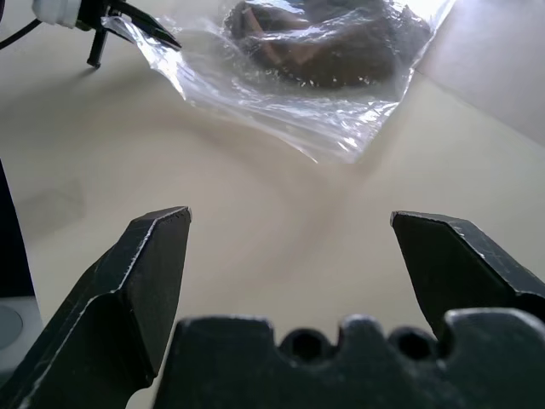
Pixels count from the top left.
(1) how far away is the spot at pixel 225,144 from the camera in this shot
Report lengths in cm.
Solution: 28.7
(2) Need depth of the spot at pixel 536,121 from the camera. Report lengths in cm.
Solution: 27.7
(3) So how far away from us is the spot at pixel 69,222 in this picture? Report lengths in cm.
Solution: 25.7
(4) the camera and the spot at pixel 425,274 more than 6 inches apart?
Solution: nope
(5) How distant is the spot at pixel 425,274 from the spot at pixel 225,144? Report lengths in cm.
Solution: 22.7
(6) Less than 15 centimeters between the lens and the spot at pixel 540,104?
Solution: nope
